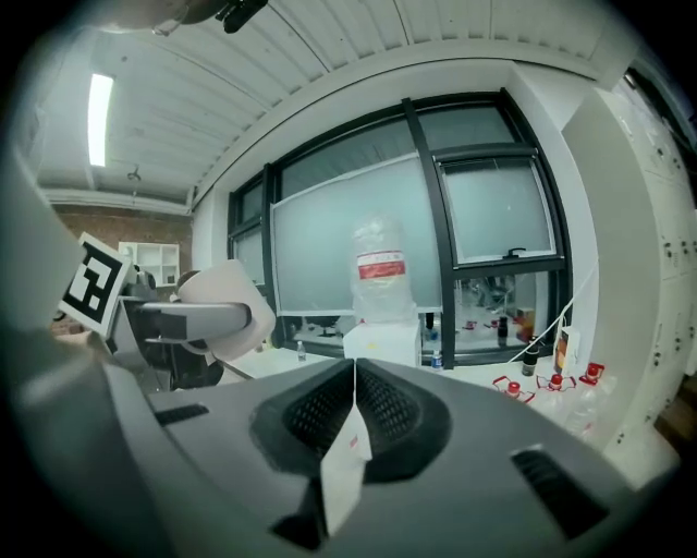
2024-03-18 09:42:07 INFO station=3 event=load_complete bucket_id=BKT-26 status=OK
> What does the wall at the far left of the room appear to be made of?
Brown brick
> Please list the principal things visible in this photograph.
The view includes a gripper, a large water jug on a white stand, several bottles, dark-framed windows, pale cabinets and a ceiling light.
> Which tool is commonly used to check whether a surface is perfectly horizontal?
A spirit level
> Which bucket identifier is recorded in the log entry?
BKT-26
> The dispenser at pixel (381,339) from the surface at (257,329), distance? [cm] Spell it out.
Fifty-two centimetres.
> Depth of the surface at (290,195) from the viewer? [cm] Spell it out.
One hundred sixty-seven centimetres.
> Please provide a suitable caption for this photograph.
A wide-angle view over a closed robotic gripper looks into a bright room with dark-framed windows.
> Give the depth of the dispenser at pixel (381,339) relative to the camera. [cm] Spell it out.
Fifty-nine centimetres.
